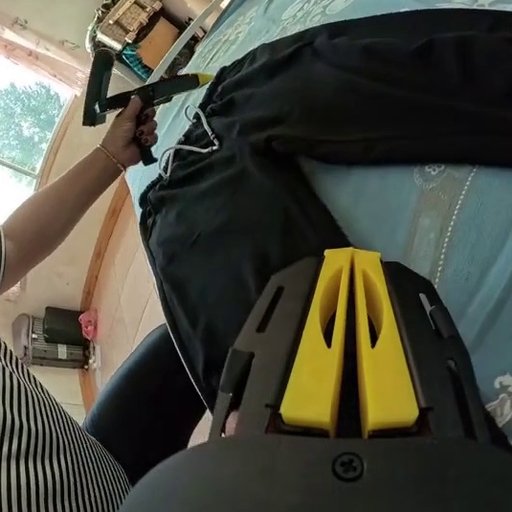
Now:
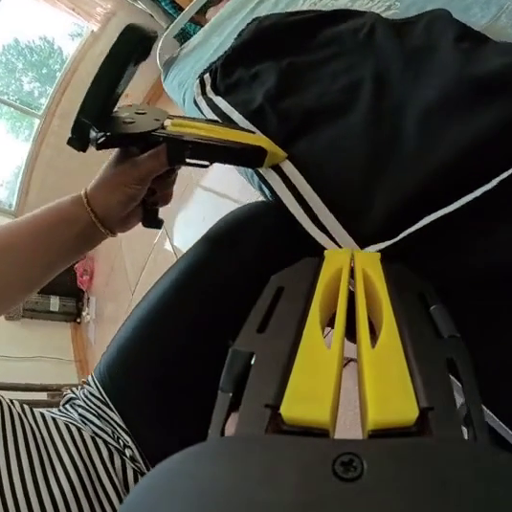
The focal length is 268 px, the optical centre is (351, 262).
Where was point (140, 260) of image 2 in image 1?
[137, 315]
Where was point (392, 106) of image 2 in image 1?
[229, 268]
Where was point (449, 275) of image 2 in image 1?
hidden
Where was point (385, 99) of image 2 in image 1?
[226, 258]
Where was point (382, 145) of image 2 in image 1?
[220, 307]
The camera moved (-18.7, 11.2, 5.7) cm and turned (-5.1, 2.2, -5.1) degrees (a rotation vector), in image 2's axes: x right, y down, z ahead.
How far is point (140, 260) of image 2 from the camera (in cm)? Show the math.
Match in image 1: (137, 315)
Lens distortion: too large to triangulate
Depth by eye ≈ 133.7 cm
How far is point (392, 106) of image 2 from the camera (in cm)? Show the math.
Match in image 1: (229, 268)
Lens distortion: too large to triangulate
Depth by eye ≈ 22.2 cm
